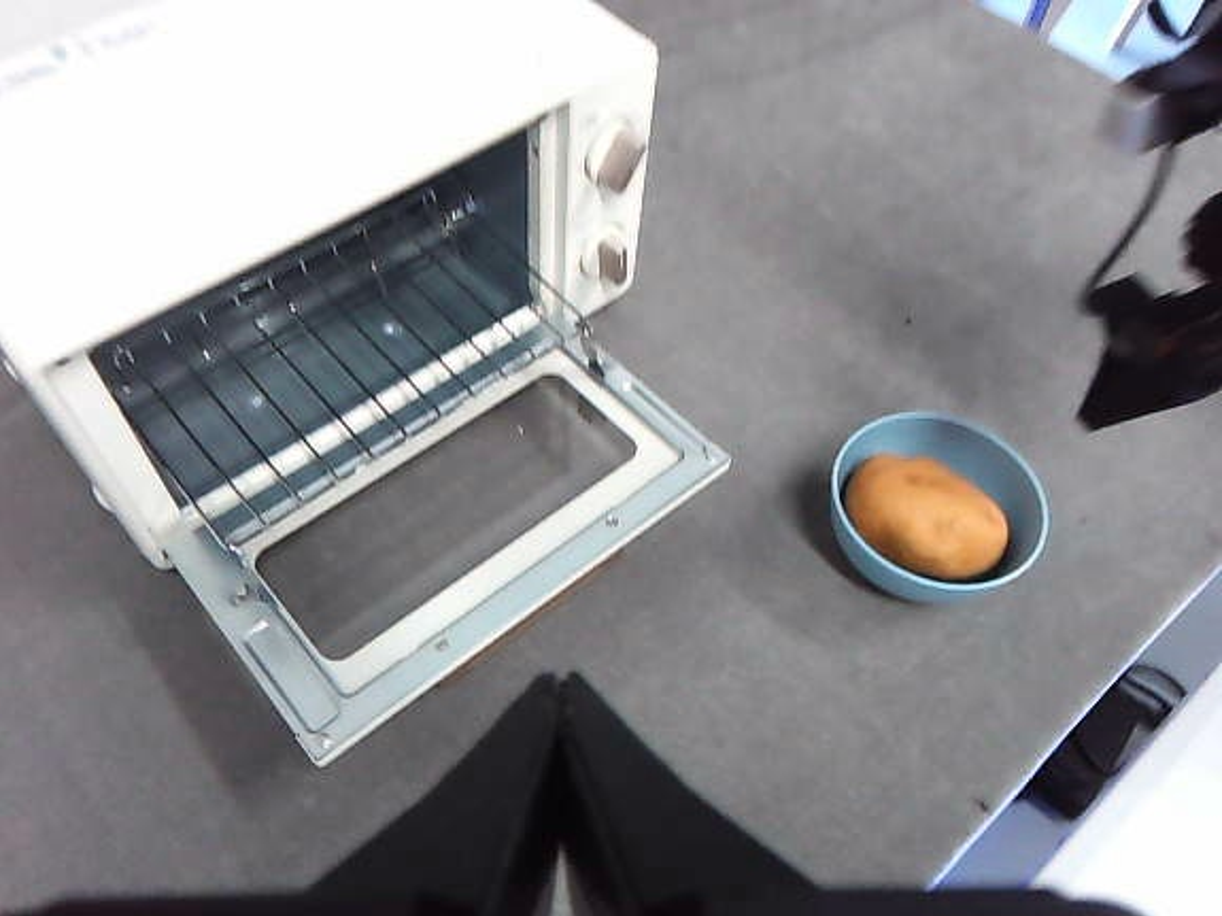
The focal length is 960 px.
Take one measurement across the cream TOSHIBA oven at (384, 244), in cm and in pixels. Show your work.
Physical size ≈ 36.1 cm
Edges: (76, 457), (655, 58)
Size in the image = √((655 - 76)² + (457 - 58)²) = 703 px
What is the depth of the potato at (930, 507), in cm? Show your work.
Physical size ≈ 6.4 cm
Edges: (901, 566), (949, 471)
Size in the image = √((949 - 901)² + (566 - 471)²) = 106 px
Distance from the camera = focal length × physical size / size in the image = 960 × 6.4 / 106 = 58.0 cm
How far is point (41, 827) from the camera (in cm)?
49.8
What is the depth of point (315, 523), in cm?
59.9
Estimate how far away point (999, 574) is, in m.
0.545
